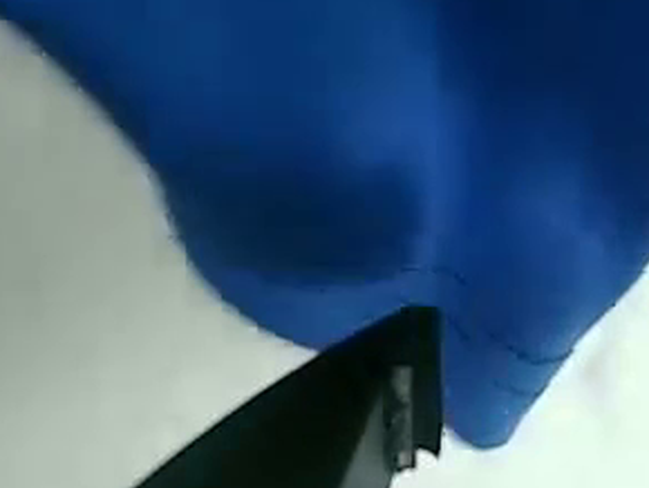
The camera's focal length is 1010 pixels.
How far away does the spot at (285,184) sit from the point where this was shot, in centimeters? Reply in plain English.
I'd say 13.8 cm.

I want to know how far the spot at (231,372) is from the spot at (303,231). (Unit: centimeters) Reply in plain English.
Estimated: 2.7 cm.

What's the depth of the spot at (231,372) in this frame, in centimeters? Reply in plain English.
15.6 cm or so.

